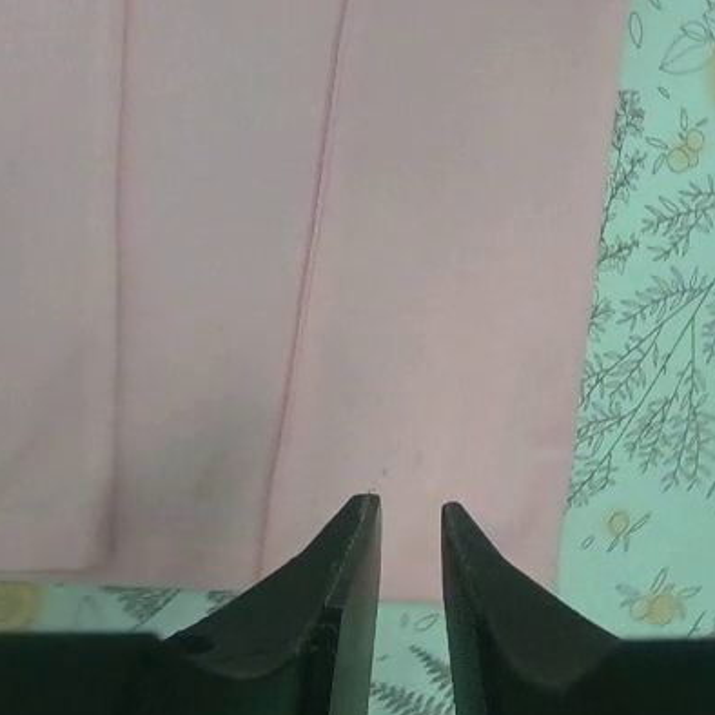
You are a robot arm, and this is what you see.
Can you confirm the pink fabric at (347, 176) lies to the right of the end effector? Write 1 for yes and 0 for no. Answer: 0
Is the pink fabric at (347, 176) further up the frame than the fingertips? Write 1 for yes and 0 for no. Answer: 1
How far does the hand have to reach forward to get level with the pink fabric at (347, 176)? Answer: 13.6 cm
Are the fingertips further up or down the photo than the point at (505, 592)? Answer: up
